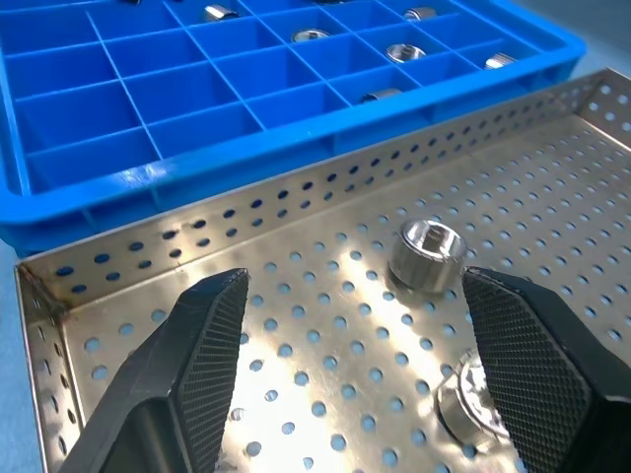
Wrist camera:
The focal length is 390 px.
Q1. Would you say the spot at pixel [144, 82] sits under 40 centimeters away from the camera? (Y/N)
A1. Y

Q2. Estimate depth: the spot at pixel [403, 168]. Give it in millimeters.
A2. 260 millimeters

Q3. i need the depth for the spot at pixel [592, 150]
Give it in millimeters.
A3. 307 millimeters

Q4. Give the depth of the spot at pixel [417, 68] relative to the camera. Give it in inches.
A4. 11.6 inches

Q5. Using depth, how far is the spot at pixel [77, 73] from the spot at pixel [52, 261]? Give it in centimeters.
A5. 16.2 centimeters

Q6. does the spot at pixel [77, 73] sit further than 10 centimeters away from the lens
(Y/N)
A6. Y

